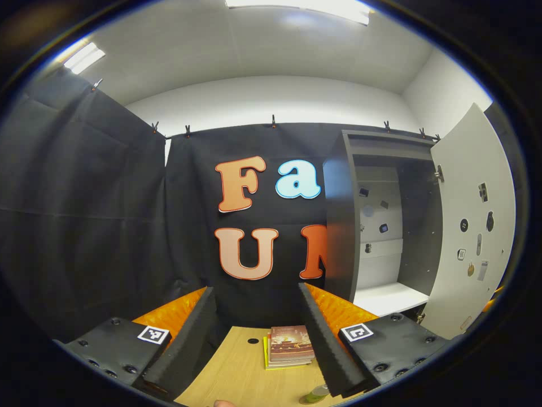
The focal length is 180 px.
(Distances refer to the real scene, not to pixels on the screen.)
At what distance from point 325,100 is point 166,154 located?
5.255ft

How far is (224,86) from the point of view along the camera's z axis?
1591 millimetres

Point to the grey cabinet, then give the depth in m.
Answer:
(339, 226), 0.568 m

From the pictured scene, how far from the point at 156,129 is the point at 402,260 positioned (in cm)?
156.0

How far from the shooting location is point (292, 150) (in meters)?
1.020

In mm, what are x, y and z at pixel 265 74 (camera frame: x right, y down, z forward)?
(-14, -1794, 1694)

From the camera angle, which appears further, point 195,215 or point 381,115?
point 381,115

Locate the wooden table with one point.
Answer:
[232, 379]

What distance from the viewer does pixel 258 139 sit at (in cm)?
105.3

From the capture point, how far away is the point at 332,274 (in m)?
0.613

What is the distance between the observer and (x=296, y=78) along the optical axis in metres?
1.611

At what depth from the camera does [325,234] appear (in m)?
0.860

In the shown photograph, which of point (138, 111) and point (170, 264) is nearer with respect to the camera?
point (170, 264)

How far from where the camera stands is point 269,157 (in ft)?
3.345

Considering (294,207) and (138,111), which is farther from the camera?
(138,111)

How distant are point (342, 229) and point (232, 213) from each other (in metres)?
0.613

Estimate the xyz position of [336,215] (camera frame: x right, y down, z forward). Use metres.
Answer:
(0.228, 0.047, 0.596)

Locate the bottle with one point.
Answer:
[314,394]

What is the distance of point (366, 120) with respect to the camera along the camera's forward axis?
1449 millimetres

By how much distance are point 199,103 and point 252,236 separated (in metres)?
1.662
